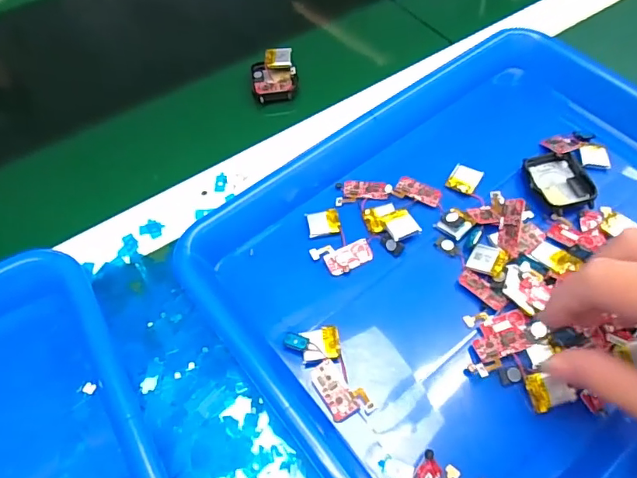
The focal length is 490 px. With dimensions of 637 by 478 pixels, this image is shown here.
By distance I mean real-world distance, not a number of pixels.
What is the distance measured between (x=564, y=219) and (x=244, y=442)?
240 millimetres

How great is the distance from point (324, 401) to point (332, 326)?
43 millimetres

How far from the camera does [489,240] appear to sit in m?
0.310

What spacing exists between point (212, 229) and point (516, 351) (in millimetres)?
190

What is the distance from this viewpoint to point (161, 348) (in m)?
0.284

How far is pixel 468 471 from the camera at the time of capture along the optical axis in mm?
245

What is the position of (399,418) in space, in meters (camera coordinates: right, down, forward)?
(0.043, 0.095, 0.256)

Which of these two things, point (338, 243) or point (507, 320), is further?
point (338, 243)

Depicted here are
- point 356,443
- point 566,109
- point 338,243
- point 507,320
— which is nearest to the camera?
point 356,443

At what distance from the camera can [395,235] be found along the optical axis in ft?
1.001

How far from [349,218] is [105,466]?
7.84 inches

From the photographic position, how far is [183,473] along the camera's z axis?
0.246m

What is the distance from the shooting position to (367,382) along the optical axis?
26.4 centimetres

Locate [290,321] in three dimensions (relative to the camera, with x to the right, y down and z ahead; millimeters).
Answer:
(-17, 49, 286)

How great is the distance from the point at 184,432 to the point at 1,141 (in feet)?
3.154

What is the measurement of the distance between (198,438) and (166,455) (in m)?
0.017

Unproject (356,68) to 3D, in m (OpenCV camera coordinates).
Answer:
(0.076, -0.338, 0.961)

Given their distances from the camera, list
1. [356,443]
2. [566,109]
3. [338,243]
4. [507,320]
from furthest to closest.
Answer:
[566,109] → [338,243] → [507,320] → [356,443]

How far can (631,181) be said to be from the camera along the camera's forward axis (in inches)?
14.56

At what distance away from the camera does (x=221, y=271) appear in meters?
0.306

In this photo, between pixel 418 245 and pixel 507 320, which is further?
pixel 418 245

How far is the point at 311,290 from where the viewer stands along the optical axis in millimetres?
298

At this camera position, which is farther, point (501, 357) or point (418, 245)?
point (418, 245)
